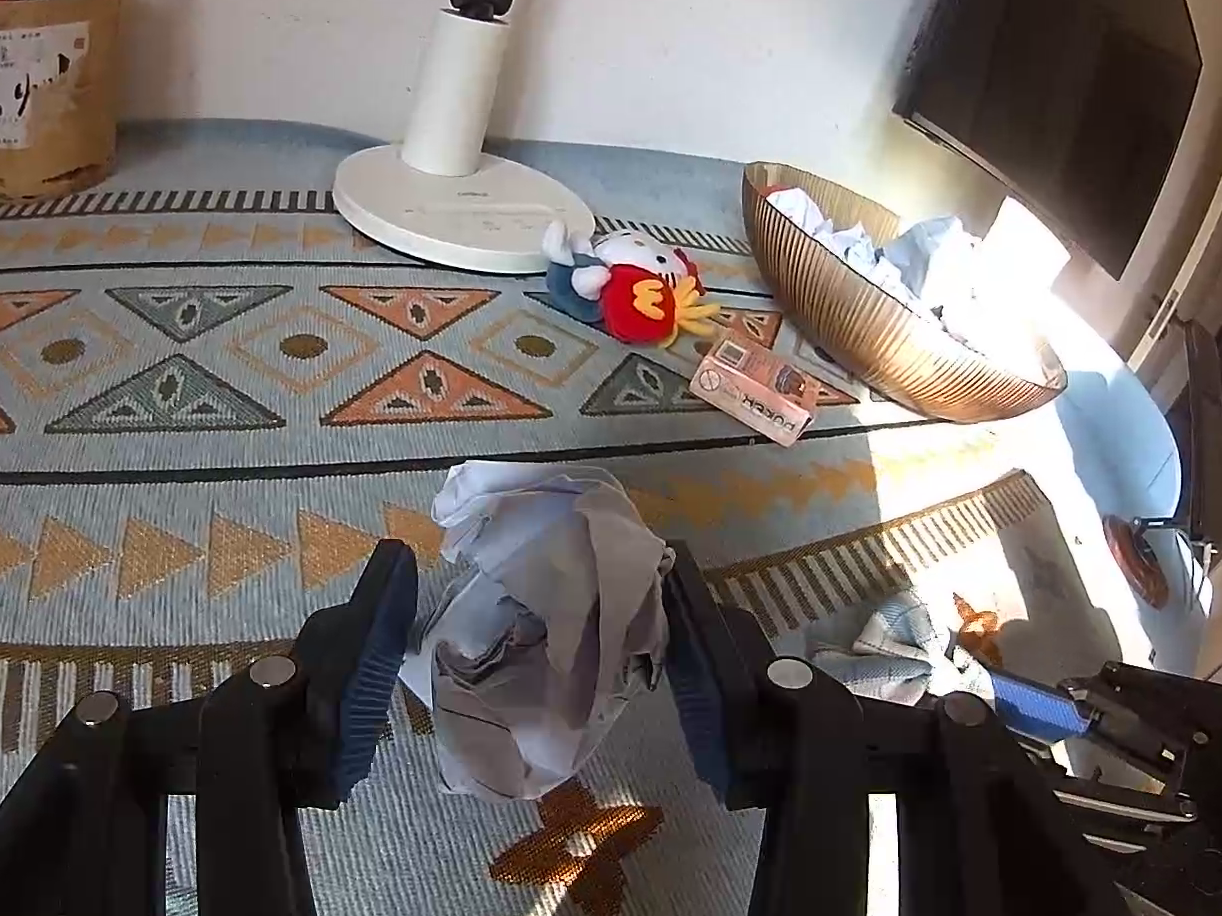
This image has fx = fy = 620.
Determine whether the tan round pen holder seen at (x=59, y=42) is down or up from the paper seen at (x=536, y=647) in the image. Up.
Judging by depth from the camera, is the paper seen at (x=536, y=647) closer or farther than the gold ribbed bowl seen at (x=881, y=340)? Closer.
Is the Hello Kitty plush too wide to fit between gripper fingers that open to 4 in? No.
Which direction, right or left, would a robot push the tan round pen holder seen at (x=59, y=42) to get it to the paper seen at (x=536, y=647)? Right.
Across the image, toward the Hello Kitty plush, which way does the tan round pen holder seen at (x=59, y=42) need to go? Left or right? Right.
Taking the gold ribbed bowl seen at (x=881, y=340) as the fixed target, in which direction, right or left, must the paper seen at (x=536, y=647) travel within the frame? Right.
